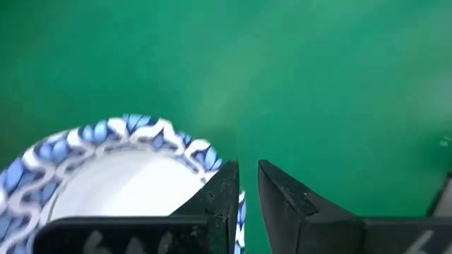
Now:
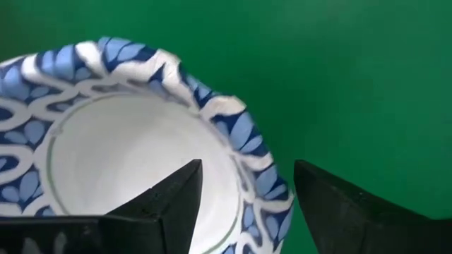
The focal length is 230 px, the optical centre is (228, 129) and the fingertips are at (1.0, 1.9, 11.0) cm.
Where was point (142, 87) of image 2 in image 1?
[146, 141]
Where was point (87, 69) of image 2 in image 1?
[114, 134]
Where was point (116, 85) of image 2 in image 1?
[122, 145]
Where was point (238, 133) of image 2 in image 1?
[209, 159]
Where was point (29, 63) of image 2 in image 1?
[73, 135]
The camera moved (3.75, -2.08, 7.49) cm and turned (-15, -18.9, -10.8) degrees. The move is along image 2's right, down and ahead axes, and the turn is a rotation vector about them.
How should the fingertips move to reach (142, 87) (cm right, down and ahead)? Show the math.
In image 1: (146, 141)
Lens distortion: small
With the camera's turn undone = (146, 141) rotated by (15, 18.9, 10.8) degrees = (229, 73)
Shift in x = 229 - 142 = 87 px
Pixels from centre = 229 - 228 = 1 px
Depth = (focal length · move right - pixels from centre · move ahead) / shift = (230 · 3.75 - 1 · 7.49) / 87 = (862.5 - 7.49) / 87 = 855.01 / 87 = 9.8 cm
Right of the camera = (x - centre x) · depth / focal length = (142 - 228) · 9.8 / 230 = -3.7 cm
Down from the camera = (y - centre y) · depth / focal length = (87 - 129) · 9.8 / 230 = -1.8 cm
From the fingertips = (right, down, depth) - fingertips = (-3.7, -1.8, 9.8) - (1.0, 1.9, 11.0) = (-4.7, -3.7, -1.2) cm
Is that point where the fingertips would close? no
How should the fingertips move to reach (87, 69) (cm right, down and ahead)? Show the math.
In image 1: (114, 134)
Lens distortion: small
With the camera's turn undone = (114, 134) rotated by (15, 18.9, 10.8) degrees = (202, 61)
Shift in x = 202 - 87 = 115 px
Pixels from centre = 202 - 228 = -26 px
Depth = (focal length · move right - pixels from centre · move ahead) / shift = (230 · 3.75 - (-26) · 7.49) / 115 = (862.5 - (-194.74)) / 115 = 1057.24 / 115 = 9.2 cm
Right of the camera = (x - centre x) · depth / focal length = (87 - 228) · 9.2 / 230 = -5.6 cm
Down from the camera = (y - centre y) · depth / focal length = (69 - 129) · 9.2 / 230 = -2.4 cm
From the fingertips = (right, down, depth) - fingertips = (-5.6, -2.4, 9.2) - (1.0, 1.9, 11.0) = (-6.6, -4.3, -1.8) cm
Is that point where the fingertips would close? no
